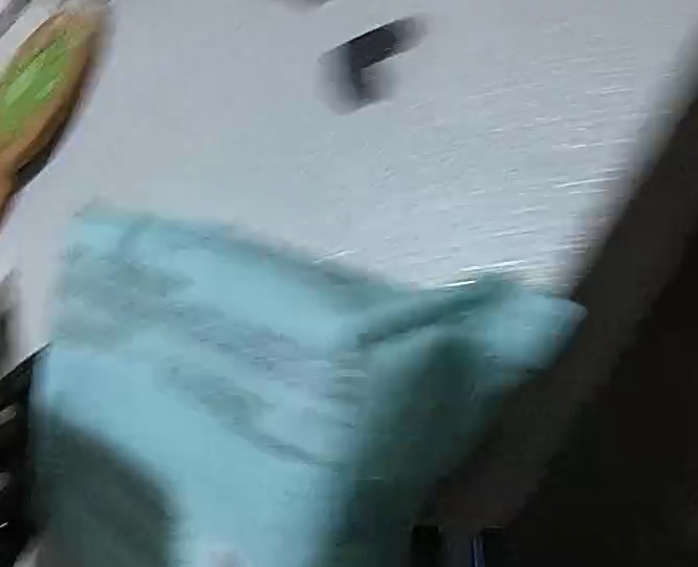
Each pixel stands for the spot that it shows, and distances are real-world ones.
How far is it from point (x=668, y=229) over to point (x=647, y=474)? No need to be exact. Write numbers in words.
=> seventy-four centimetres
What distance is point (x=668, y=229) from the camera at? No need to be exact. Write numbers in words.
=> fourteen centimetres
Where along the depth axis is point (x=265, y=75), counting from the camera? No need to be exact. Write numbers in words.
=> nineteen centimetres
